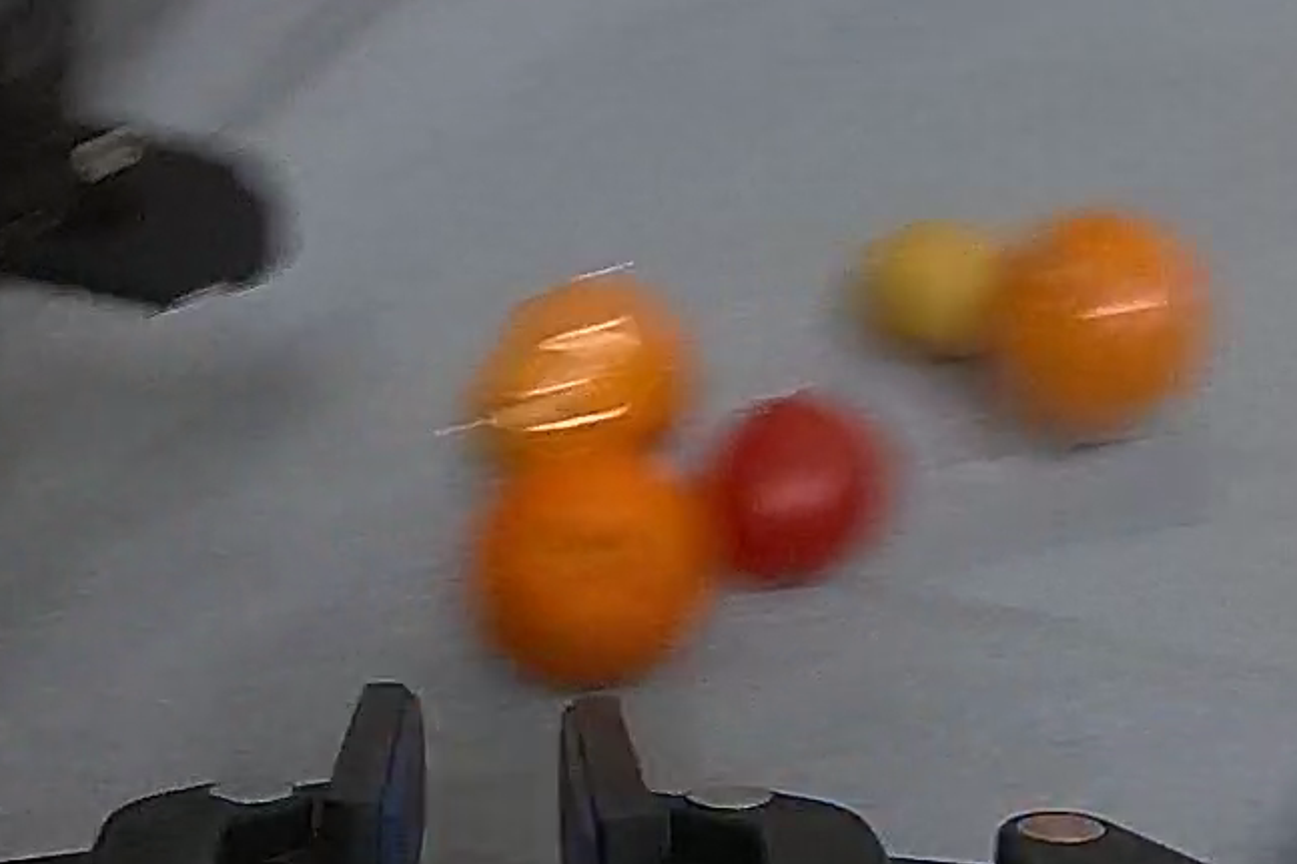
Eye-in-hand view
To place the orange located at (590, 556) at the small yellow fruit located at (925, 285), which direction across the image would it travel, left or right?
=> Right
Which direction in the image, down or up, should the orange located at (590, 556) be moved toward the small yellow fruit located at (925, 285)?
=> Up
Which way along the image's horizontal axis does the red tomato located at (802, 466) need to go to meet the orange located at (590, 556)? Reply with left or right.
=> Left
in the photo, does the small yellow fruit located at (925, 285) have to go down or up to get to the red tomato located at (802, 466)?
=> Down
